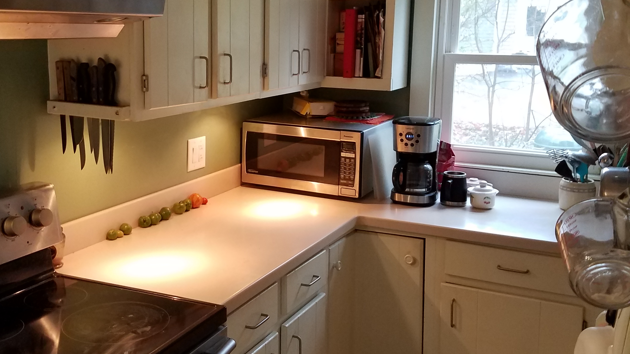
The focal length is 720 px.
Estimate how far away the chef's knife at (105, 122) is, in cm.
211.0
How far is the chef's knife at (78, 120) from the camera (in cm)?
215.6
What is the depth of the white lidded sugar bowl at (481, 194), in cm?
300.4
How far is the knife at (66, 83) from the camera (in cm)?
209.8
